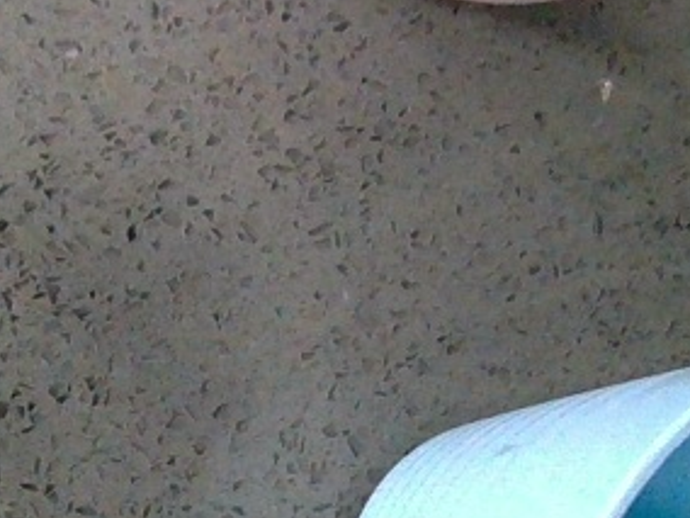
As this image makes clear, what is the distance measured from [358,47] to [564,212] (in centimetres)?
4.8

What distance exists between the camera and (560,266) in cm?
18.3

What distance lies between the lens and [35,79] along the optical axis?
0.157 meters

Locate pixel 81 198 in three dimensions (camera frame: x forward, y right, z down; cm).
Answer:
(15.6, -4.3, -1.0)

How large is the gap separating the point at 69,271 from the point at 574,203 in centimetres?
9.2

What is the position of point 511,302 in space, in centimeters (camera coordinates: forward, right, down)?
(17.9, 2.9, 0.8)

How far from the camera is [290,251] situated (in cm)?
16.7

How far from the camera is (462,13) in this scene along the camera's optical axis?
0.185 m

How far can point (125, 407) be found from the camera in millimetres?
153

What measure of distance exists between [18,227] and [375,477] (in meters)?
0.073

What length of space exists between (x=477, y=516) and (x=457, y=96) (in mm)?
93

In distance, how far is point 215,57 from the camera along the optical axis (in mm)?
168

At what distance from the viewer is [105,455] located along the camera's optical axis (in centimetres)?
15.0

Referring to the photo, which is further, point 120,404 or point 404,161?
point 404,161

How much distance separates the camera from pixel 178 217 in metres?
0.161

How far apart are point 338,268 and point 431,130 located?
31 millimetres

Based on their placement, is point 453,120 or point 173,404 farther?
point 453,120

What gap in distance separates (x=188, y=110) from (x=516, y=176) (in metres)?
0.060

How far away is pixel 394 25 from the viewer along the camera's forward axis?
0.592 ft

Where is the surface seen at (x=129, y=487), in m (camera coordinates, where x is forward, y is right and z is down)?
(0.151, -0.035, 0.037)
